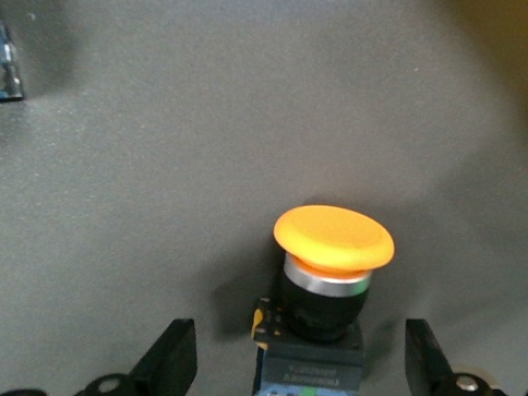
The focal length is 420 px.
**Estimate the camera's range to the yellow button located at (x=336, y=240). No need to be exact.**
The depth is 5 in.

